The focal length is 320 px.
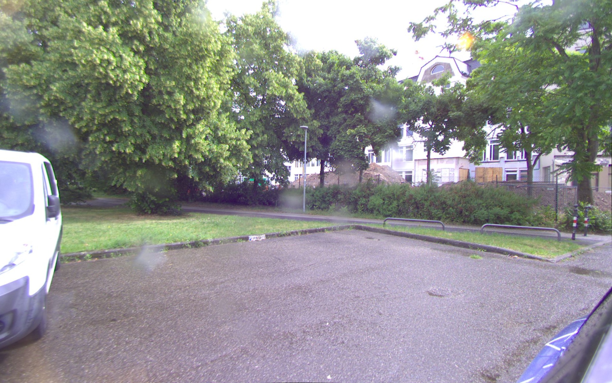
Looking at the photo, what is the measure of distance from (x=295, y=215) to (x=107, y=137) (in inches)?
325

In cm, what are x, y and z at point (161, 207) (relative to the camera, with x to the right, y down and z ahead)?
(-600, 79, 1354)

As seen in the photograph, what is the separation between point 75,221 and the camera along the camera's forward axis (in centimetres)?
1134

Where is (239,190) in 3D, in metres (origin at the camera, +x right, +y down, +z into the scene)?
(-4.75, 0.17, 24.21)

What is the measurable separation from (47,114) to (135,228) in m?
5.91

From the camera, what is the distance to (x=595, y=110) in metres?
11.6

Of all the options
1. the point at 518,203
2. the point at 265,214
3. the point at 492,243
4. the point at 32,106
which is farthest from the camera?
the point at 265,214

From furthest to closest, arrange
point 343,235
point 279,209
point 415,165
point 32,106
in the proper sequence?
point 415,165 > point 279,209 > point 32,106 > point 343,235

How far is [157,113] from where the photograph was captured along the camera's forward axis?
1251cm

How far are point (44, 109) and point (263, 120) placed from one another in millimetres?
10353

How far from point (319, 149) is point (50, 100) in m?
13.2

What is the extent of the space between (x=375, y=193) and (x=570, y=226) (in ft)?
26.5

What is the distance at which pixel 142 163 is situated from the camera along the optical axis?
12491 millimetres

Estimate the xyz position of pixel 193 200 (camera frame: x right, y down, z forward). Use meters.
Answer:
(-8.69, 0.97, 25.33)

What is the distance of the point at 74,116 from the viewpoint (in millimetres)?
11129

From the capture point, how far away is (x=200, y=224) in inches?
423

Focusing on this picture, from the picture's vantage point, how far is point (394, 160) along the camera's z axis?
56427 millimetres

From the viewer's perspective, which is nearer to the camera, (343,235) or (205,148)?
(343,235)

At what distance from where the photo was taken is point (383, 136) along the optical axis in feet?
54.8

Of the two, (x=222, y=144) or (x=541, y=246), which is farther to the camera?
(x=222, y=144)

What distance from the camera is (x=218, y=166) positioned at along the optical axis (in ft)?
42.9

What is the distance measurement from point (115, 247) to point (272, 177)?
13342 mm

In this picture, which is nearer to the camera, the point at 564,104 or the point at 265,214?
the point at 564,104
